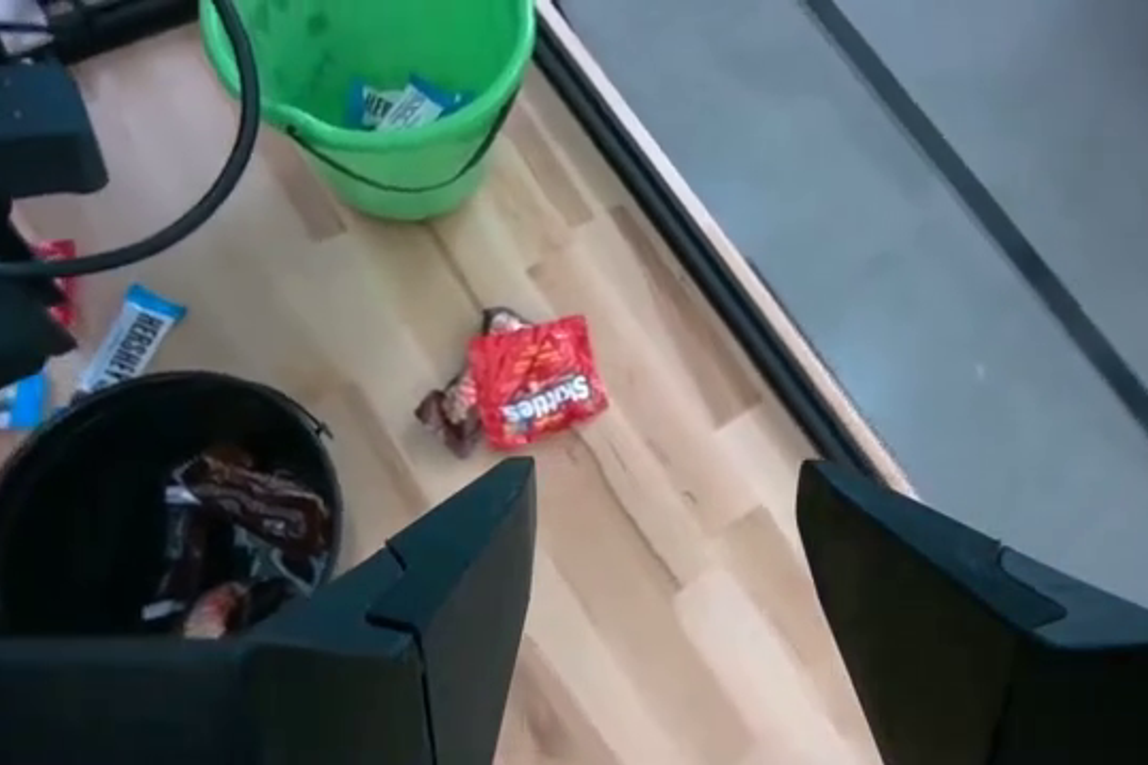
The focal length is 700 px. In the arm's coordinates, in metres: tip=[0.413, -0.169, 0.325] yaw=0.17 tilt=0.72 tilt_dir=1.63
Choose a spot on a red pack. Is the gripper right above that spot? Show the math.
Red pack: pixel (537, 382)
Spot straight below the gripper: (586, 600)
Gap right in the picture ≈ -0.035 m
Gap up in the picture ≈ 0.130 m
Picture right, in the arm's axes = (cos(yaw), sin(yaw)) = (cos(0.17), sin(0.17)) = (0.986, 0.169)
Picture up, in the arm's axes = (-sin(yaw), cos(yaw)) = (-0.169, 0.986)
Move = gap right * picture right + gap up * picture up = -0.035 * (0.986, 0.169) + 0.130 * (-0.169, 0.986) = (-0.056, 0.122) m
Goal = tip + move = (0.413, -0.169) + (-0.056, 0.122) = (0.357, -0.047) m
Length of the move = sqrt((-0.056)^2 + 0.122^2) = 0.134 m
Lined up (within 0.02 m)? 0.134 >= 0.02, so no
